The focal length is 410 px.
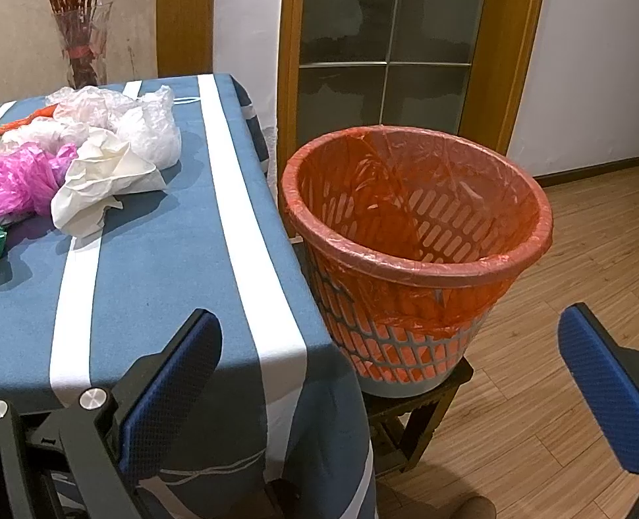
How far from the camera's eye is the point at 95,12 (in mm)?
596

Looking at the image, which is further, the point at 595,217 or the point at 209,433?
the point at 595,217

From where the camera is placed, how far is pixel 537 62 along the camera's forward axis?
55.46 inches

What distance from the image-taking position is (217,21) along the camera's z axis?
965mm

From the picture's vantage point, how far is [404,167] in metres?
0.530

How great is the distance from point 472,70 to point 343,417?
178.5 cm

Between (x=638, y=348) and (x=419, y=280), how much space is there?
1.330m

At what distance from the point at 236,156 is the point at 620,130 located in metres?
2.520

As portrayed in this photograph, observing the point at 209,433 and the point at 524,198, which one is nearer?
the point at 209,433

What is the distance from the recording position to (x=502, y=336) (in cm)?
119.0

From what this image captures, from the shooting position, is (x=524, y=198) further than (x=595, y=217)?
No

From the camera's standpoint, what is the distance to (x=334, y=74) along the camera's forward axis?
1476 millimetres

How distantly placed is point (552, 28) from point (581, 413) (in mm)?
1518

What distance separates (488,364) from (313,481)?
37.18 inches

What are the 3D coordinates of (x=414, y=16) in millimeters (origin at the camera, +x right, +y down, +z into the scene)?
(361, -979, 1403)

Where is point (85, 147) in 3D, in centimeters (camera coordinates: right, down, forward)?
(-20.6, -8.5, 29.9)

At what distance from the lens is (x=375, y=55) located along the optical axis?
4.842 feet

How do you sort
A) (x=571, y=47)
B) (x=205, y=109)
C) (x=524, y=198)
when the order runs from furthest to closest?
(x=571, y=47)
(x=205, y=109)
(x=524, y=198)

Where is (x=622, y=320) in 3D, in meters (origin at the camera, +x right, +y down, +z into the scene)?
(1.100, 0.277, 1.197)

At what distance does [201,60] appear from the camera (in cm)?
101.0

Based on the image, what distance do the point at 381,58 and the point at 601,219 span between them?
1.375 m

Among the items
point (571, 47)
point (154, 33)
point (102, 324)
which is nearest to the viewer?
point (102, 324)

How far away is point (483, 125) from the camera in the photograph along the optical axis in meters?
1.643
